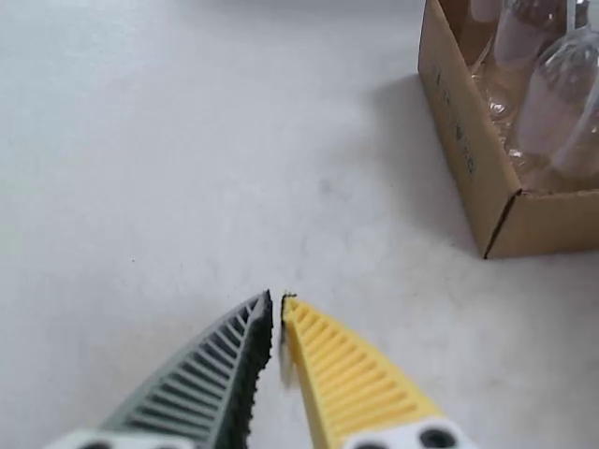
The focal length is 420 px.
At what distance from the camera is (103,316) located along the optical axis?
0.207 m

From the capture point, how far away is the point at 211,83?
0.302m

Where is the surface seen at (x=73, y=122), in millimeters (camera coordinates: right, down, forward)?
(-157, -72, 295)

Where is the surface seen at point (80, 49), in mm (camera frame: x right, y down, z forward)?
(-181, -146, 349)

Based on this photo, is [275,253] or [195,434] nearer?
[195,434]

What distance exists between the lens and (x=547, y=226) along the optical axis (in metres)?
0.179

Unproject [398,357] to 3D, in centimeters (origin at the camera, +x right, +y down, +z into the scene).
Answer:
(4.2, 5.6, 17.9)

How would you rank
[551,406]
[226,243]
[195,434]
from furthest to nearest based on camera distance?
[226,243], [551,406], [195,434]

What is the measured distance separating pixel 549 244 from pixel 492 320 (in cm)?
4.4

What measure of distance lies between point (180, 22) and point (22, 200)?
0.196 meters

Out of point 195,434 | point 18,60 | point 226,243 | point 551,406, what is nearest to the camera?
point 195,434

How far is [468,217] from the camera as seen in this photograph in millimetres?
213

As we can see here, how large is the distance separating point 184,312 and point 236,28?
0.244 m

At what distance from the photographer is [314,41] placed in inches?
12.56

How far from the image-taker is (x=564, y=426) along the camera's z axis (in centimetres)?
15.7

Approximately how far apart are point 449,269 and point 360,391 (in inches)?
4.85

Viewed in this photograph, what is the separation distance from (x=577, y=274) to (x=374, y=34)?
0.219 meters

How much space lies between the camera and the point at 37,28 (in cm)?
37.7

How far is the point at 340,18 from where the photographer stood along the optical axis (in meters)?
0.335

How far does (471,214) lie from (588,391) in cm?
8.8

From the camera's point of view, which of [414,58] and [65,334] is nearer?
[65,334]

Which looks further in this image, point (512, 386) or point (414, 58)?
point (414, 58)

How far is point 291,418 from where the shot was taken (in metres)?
0.171
